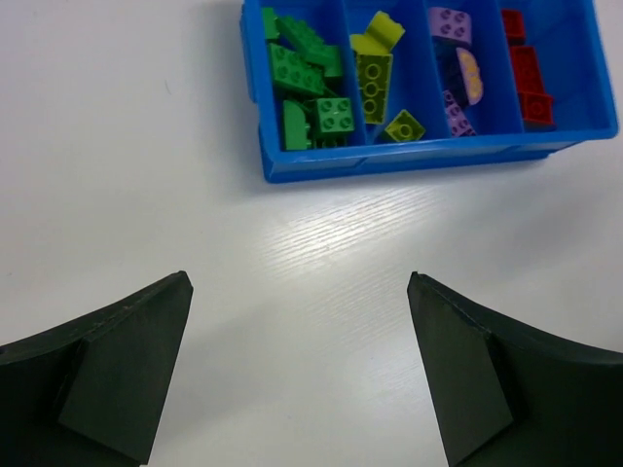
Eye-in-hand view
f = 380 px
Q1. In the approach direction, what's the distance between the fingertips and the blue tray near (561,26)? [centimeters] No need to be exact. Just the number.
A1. 35

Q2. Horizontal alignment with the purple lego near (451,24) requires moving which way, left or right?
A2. right

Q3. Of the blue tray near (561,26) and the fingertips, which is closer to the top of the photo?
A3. the blue tray near (561,26)

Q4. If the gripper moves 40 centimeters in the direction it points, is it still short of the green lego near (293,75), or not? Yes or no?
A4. no

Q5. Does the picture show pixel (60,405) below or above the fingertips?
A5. below

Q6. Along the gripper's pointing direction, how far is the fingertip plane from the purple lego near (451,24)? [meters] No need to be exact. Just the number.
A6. 0.33

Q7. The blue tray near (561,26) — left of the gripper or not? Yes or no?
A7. no

